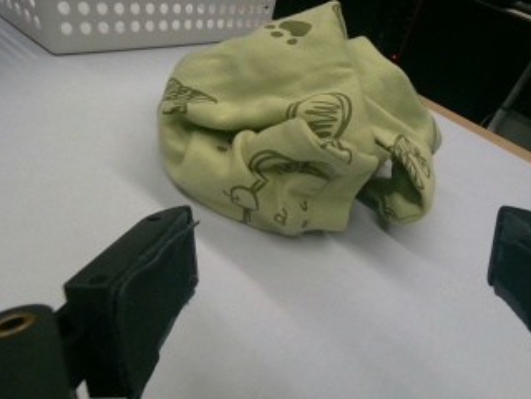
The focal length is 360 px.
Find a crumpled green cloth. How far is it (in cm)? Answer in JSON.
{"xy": [294, 125], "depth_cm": 16.9}
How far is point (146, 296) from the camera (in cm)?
7.0
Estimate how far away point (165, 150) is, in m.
0.204
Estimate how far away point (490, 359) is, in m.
0.178
